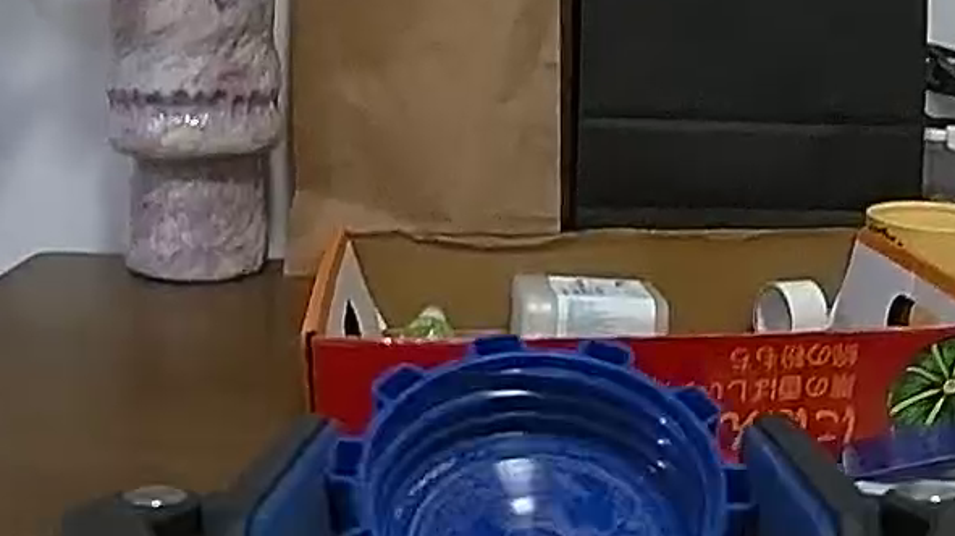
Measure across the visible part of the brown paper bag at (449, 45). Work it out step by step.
True size ≈ 20.8 cm
Endpoints: (291, 43), (559, 47)
Size in the image = √((559 − 291)² + (47 − 43)²) = 268 px
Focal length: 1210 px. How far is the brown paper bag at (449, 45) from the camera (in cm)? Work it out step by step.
Distance = focal length × true size ÷ size in the image = 1210 × 20.8 ÷ 268 = 93.9 cm
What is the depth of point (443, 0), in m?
0.888
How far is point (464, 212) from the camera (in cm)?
88.2
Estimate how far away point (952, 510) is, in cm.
10.3
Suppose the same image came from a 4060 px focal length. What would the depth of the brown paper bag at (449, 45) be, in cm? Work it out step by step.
Distance = focal length × true size ÷ size in the image = 4060 × 20.8 ÷ 268 = 315.1 cm
